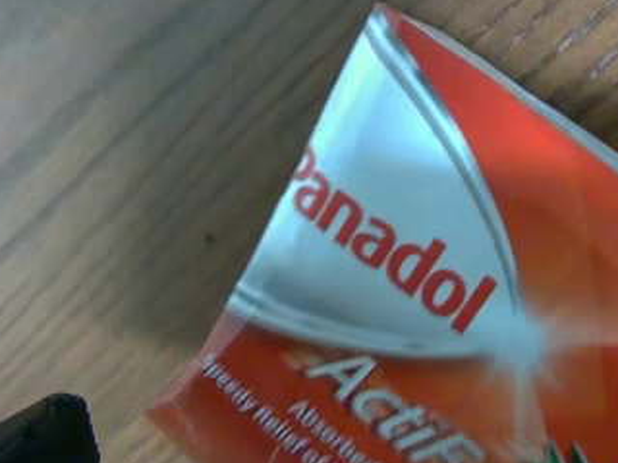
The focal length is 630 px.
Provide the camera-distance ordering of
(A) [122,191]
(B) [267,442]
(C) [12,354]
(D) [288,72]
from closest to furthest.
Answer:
1. (B) [267,442]
2. (D) [288,72]
3. (A) [122,191]
4. (C) [12,354]

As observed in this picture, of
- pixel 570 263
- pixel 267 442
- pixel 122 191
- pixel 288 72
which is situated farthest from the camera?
pixel 122 191

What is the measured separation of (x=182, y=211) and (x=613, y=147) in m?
0.10

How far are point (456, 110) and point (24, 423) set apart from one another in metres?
0.07

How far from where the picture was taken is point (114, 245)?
166mm

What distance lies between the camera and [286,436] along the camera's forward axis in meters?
0.10

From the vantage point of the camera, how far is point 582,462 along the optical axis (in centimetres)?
7.8

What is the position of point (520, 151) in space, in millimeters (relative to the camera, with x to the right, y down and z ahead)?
(27, -10, 78)

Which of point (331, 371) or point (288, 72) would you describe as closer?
point (331, 371)

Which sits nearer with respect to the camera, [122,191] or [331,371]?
[331,371]

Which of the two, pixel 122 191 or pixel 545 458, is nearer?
pixel 545 458

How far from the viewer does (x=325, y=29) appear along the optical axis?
0.429ft

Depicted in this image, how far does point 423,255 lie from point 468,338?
12 mm

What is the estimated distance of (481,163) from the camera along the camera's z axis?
0.261ft

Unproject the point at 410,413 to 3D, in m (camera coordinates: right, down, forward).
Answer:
(0.014, 0.025, 0.087)

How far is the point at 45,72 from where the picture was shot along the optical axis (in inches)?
6.81

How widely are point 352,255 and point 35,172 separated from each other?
0.399 ft

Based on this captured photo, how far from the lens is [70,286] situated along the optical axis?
0.575ft

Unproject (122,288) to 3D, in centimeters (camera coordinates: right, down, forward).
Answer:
(-4.7, 1.4, 16.6)

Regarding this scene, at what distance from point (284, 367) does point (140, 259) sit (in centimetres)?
7.8

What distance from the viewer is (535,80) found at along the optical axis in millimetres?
110

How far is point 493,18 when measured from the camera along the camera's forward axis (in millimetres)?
113

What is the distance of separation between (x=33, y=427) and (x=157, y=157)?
83mm
